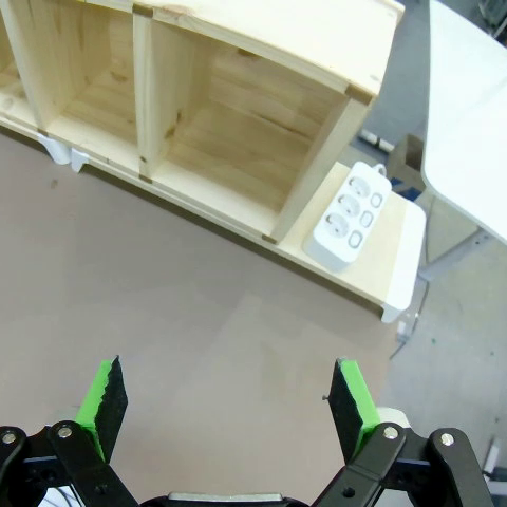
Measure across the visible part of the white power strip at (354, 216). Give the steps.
Physical size ~ 7.0 cm
Edge pixels: (331, 201), (372, 228)
Size in the image = sqrt((372 - 331)**2 + (228 - 201)**2) = 49 px
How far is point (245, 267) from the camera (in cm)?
55.9
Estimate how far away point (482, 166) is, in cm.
76.2
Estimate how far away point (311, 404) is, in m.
0.498
